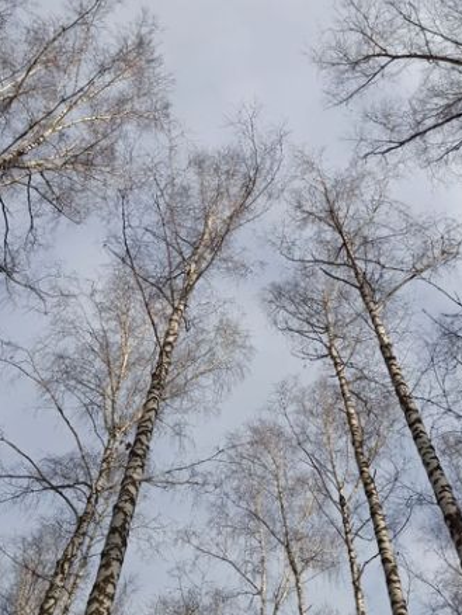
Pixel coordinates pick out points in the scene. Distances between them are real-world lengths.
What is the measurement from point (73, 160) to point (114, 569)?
6093 mm

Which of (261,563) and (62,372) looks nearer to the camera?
(62,372)

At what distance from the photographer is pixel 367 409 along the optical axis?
32.7 ft

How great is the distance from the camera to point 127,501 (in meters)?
5.49

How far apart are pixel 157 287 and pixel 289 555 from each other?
6.69 m

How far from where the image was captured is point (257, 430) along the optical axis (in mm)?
14112

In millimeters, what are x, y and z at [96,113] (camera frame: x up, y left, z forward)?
(3343, 2310, 9821)

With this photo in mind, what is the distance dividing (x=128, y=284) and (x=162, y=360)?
386 centimetres

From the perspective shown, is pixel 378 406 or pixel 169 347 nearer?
pixel 169 347

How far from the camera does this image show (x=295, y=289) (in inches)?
428

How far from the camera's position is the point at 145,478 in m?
6.76

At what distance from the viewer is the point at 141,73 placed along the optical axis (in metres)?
10.6

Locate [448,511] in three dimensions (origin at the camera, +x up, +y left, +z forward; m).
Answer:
(-2.05, -2.18, 5.50)

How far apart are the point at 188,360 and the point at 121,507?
397 centimetres

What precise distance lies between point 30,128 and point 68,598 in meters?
7.57

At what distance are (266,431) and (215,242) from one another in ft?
20.8

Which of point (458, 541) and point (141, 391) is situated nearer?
point (458, 541)

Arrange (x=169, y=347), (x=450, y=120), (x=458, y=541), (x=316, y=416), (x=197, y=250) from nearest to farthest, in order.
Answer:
1. (x=458, y=541)
2. (x=450, y=120)
3. (x=169, y=347)
4. (x=197, y=250)
5. (x=316, y=416)

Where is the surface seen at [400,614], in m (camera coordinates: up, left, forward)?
(-3.73, -2.07, 6.66)

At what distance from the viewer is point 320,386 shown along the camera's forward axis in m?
12.7

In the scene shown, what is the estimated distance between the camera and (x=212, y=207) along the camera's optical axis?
9.90 metres

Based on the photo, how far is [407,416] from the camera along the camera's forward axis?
667cm

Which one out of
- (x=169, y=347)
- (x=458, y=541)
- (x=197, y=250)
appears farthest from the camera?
(x=197, y=250)
